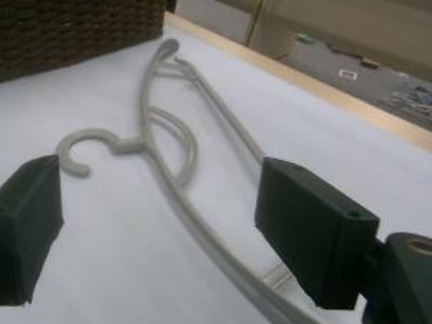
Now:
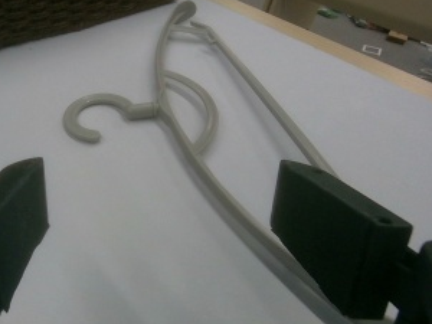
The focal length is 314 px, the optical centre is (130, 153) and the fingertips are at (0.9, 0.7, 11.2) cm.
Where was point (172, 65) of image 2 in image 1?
[156, 100]
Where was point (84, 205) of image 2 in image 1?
[75, 236]
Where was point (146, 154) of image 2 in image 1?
[132, 187]
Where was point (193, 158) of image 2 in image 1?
[175, 191]
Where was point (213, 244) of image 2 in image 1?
[194, 272]
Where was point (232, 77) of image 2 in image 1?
[212, 111]
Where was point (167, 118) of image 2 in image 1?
[152, 152]
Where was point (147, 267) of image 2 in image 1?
[134, 294]
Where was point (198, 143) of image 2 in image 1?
[180, 176]
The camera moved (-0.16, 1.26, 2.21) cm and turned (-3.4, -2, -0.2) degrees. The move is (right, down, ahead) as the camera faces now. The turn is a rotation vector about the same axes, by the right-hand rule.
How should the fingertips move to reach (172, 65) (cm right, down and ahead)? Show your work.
Same point in image 1: (156, 100)
Lens distortion: small
Without the rotation = (156, 100) rotated by (3.4, 2, 0.2) degrees = (168, 81)
Parallax in y = 81 - 65 = 16 px
Pixels from centre = 81 - 153 = -72 px
Depth = (focal length * move down - pixels from centre * move ahead) / parallax = (314 * 1.26 - (-72) * 2.21) / 16 = (395.64 - (-159.12)) / 16 = 554.76 / 16 = 34.7 cm
Right of the camera = (x - centre x) * depth / focal length = (172 - 130) * 34.7 / 314 = 4.6 cm
Down from the camera = (y - centre y) * depth / focal length = (65 - 153) * 34.7 / 314 = -9.7 cm
Offset = (right, down, depth) - fingertips = (4.6, -9.7, 34.7) - (0.9, 0.7, 11.2) = (3.7, -10.4, 23.5) cm
Between the fingers? no
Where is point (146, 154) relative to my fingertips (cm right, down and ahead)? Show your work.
Same point in image 1: (132, 187)
Lens distortion: small
Without the rotation = (132, 187) rotated by (3.4, 2, 0.2) degrees = (143, 168)
Parallax in y = 168 - 154 = 14 px
Pixels from centre = 168 - 153 = 15 px
Depth = (focal length * move down - pixels from centre * move ahead) / parallax = (314 * 1.26 - 15 * 2.21) / 14 = (395.64 - 33.15) / 14 = 362.49 / 14 = 25.9 cm
Right of the camera = (x - centre x) * depth / focal length = (146 - 130) * 25.9 / 314 = 1.3 cm
Down from the camera = (y - centre y) * depth / focal length = (154 - 153) * 25.9 / 314 = 0.1 cm
Offset = (right, down, depth) - fingertips = (1.3, 0.1, 25.9) - (0.9, 0.7, 11.2) = (0.4, -0.6, 14.7) cm
Between the fingers? no
